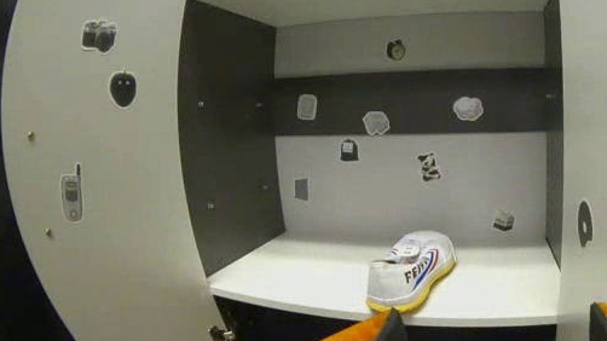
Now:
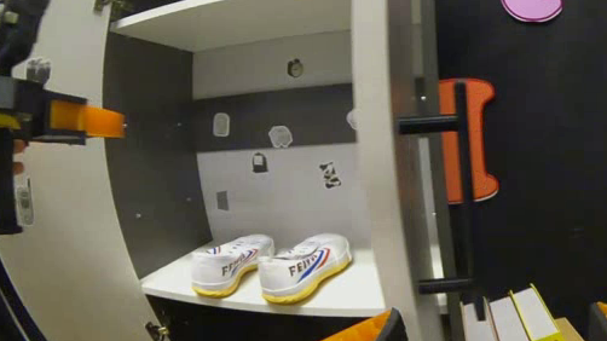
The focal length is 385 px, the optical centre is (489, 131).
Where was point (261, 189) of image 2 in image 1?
[349, 178]
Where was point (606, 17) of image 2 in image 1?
out of view
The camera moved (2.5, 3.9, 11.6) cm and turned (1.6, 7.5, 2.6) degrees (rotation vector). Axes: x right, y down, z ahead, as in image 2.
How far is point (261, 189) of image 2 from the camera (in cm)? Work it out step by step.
Same point in image 1: (349, 178)
Lens distortion: too large to triangulate
Estimated depth ≈ 61.8 cm
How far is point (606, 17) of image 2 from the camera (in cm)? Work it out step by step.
Same point in image 1: out of view, so can't triangulate
Estimated depth ≈ 88.5 cm
